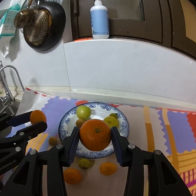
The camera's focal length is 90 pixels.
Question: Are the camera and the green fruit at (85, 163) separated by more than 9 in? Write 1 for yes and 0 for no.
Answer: 0

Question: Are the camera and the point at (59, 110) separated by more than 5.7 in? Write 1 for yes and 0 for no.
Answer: 1

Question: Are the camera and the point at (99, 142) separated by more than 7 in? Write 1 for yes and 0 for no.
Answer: 0

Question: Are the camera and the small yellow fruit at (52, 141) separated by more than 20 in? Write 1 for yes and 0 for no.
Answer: 0

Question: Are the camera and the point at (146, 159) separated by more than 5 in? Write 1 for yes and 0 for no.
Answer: 0

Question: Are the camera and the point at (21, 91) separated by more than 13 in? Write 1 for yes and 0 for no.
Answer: 1

